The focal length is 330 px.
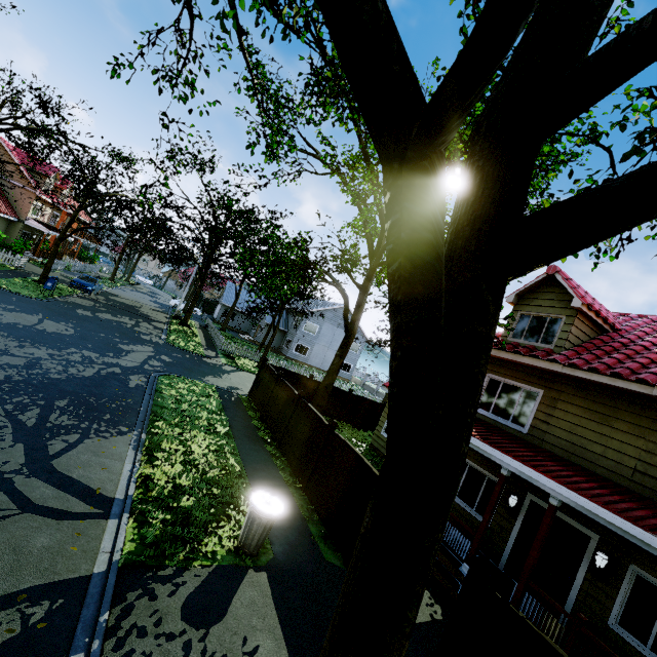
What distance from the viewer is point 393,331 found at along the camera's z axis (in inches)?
76.7

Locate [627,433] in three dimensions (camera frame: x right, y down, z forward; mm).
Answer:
(7227, 2541, 7934)

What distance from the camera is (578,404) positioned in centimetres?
900

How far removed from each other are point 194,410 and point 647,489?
12879 millimetres

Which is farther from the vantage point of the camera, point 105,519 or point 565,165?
point 565,165

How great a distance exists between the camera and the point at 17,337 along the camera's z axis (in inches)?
492

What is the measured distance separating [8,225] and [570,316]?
43.8m

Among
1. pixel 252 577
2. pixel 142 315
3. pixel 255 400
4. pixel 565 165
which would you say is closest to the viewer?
pixel 252 577

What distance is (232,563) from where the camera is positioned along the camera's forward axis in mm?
6051

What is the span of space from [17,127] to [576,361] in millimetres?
37147

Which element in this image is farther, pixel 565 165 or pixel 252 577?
pixel 565 165

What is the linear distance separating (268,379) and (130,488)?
29.7 feet

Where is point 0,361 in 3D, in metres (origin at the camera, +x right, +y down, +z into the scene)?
(-10.00, 1.02, 10.02)

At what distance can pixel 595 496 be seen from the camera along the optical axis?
22.0 feet

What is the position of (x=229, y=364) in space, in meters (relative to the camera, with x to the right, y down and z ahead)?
(-7.28, 2.68, 24.14)

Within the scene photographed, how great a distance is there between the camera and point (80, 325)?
58.0 feet

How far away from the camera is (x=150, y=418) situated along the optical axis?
1038 cm

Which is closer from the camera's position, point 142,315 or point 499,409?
point 499,409

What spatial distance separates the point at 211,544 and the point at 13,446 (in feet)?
15.1

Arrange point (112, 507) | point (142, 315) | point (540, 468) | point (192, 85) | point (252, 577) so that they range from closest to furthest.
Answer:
point (252, 577) → point (112, 507) → point (540, 468) → point (192, 85) → point (142, 315)

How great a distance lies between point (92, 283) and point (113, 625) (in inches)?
1266

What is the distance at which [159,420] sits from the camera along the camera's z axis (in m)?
10.7

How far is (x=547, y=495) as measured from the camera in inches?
347
